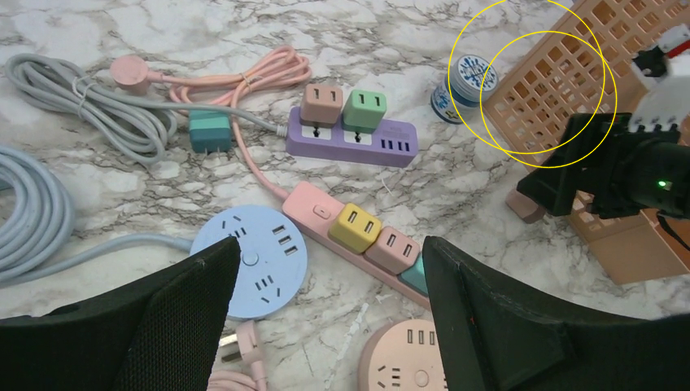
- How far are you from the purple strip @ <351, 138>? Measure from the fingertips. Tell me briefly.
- roughly 27.8 centimetres
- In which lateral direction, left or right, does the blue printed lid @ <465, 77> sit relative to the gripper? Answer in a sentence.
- I'm going with right.
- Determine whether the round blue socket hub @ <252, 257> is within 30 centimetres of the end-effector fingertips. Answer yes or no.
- yes
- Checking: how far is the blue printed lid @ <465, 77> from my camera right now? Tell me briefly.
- Roughly 45.1 centimetres.
